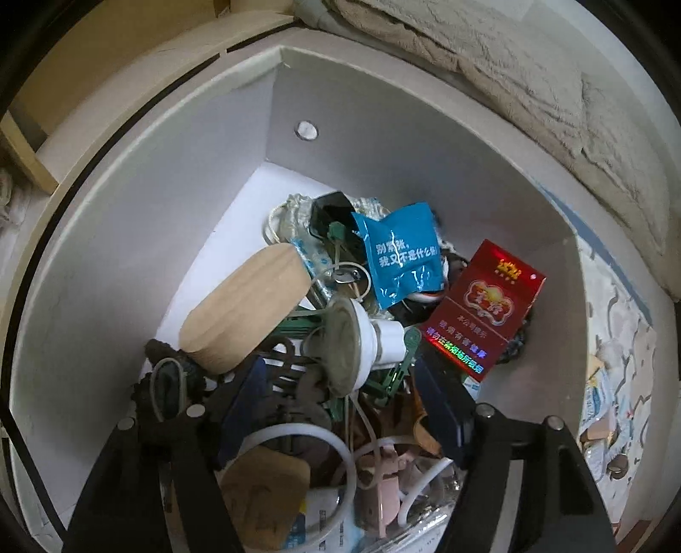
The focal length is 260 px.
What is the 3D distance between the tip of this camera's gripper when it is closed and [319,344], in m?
0.033

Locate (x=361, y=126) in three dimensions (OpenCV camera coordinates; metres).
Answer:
(0.016, -0.114, 0.153)

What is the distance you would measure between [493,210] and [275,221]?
0.166 metres

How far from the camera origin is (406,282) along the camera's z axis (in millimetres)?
164

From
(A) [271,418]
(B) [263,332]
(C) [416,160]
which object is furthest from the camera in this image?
(C) [416,160]

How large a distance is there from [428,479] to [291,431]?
3.07 inches

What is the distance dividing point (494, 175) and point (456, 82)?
472mm

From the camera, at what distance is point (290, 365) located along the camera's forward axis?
141 millimetres

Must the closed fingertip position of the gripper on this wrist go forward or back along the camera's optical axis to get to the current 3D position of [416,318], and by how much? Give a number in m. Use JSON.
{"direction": "forward", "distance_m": 0.043}

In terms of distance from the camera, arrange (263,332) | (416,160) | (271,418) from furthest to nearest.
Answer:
(416,160), (263,332), (271,418)

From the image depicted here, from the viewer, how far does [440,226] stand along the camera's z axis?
204mm

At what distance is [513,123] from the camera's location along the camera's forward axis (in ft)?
1.323

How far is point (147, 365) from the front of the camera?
13.6 centimetres

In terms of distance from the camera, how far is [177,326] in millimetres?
151

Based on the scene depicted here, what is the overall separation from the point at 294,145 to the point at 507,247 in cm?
19.7

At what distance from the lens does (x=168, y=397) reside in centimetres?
11.7

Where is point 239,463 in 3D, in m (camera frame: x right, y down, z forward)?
(-0.042, 0.072, 0.087)

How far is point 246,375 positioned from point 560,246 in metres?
0.236

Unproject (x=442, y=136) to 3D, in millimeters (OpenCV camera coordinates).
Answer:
(67, -101, 138)

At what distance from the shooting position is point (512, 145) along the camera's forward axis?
1.197ft

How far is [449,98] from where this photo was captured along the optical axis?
36.7 cm

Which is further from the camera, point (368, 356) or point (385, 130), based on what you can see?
point (385, 130)

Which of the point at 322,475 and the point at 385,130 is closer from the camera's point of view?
the point at 322,475

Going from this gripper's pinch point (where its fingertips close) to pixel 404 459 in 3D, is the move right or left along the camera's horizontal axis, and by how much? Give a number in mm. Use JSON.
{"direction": "right", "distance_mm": 38}

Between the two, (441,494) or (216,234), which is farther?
(216,234)

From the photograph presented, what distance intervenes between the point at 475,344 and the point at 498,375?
0.069 m

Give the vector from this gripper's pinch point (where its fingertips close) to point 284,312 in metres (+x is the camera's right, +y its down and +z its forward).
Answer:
(-0.030, -0.023, 0.015)
